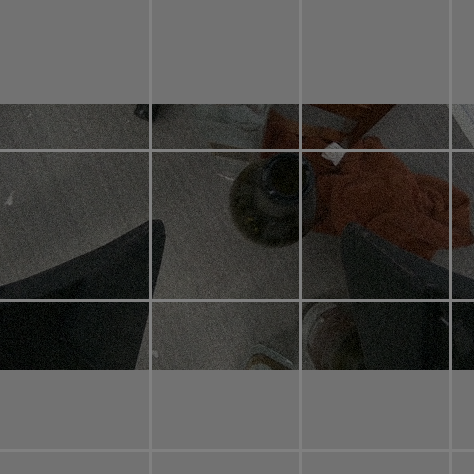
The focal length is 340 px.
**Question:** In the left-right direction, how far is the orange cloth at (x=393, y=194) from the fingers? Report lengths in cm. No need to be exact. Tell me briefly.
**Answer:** Looks like 17 centimetres right.

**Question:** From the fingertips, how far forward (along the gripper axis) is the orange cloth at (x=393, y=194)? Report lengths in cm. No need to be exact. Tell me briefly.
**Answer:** That'd be 17 centimetres.

